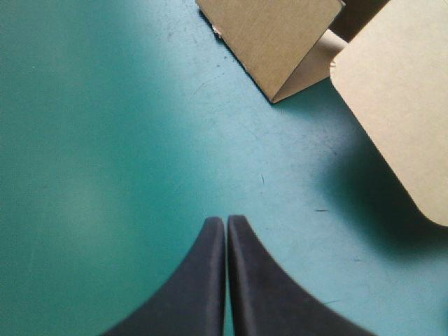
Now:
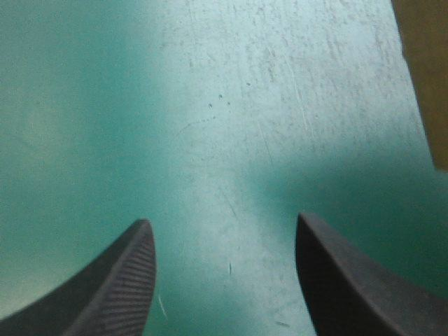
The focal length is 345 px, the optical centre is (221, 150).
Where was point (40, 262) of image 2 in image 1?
[98, 211]
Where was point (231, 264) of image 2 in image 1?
[264, 177]
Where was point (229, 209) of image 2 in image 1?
[252, 136]
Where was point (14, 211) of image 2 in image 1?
[70, 178]
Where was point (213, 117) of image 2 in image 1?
[222, 72]
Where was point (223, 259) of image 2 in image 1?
[256, 175]
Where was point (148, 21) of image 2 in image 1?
[153, 20]
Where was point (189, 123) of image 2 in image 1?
[202, 81]
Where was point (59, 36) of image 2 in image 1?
[84, 48]
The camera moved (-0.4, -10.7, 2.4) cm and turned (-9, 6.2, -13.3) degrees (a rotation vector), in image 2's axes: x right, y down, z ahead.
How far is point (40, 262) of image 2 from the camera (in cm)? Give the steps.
In image 1: (98, 211)
Lens distortion: small
Corrected for the turn = (98, 211) rotated by (9, -6.2, 13.3) degrees = (51, 123)
Disparity in y = 123 - 262 = -139 px
Pixels from centre = 123 - 150 = -27 px
Depth = (focal length * move down - pixels from centre * move ahead) / disparity = (345 * (-10.7) - (-27) * 2.4) / (-139) = (-3691.5 - (-64.8)) / (-139) = -3626.7 / (-139) = 26.1 cm
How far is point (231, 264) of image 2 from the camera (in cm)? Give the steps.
In image 1: (264, 177)
Lens distortion: small
Corrected for the turn = (264, 177) rotated by (9, -6.2, 13.3) degrees = (226, 128)
Disparity in y = 128 - 264 = -136 px
Pixels from centre = 128 - 150 = -22 px
Depth = (focal length * move down - pixels from centre * move ahead) / disparity = (345 * (-10.7) - (-22) * 2.4) / (-136) = (-3691.5 - (-52.8)) / (-136) = -3638.7 / (-136) = 26.8 cm
